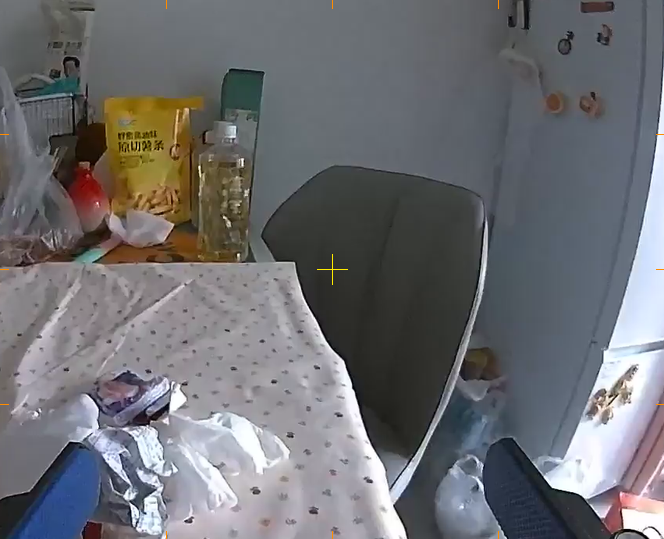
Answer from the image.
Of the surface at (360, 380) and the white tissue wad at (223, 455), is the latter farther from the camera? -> no
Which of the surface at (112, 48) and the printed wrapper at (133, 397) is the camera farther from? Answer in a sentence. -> The surface at (112, 48) is farther.
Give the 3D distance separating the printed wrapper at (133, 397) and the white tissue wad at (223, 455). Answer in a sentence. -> I'd say 0.115 m.
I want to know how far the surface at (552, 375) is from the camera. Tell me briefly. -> Roughly 1.156 m from the viewpoint.
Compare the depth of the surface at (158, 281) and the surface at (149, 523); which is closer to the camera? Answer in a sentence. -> That would be the surface at (149, 523).
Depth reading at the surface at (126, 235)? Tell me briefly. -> About 0.874 m from the camera.
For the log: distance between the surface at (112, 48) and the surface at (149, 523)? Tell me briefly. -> Roughly 1.103 m.
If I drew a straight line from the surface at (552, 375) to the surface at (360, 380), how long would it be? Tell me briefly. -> Approximately 0.560 m.
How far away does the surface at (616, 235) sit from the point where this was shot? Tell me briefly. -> Roughly 0.959 m from the viewpoint.
